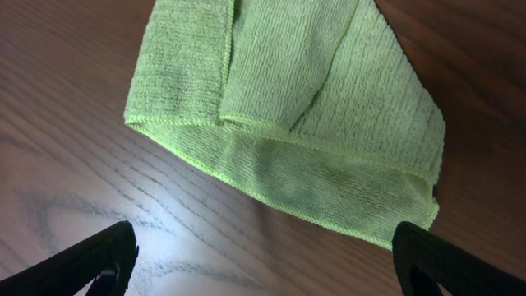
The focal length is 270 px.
Q1. Give me the in-plane correction for aiming the gripper at the cloth at pixel (278, 94). Measure in centimeters.
A1. Right: 1.0 cm, then up: 3.5 cm.

Q2. How far ahead of the fingertips, in the direction they point, is the cloth at pixel (278, 94) in centimeters?
A2. Around 7.8 cm.

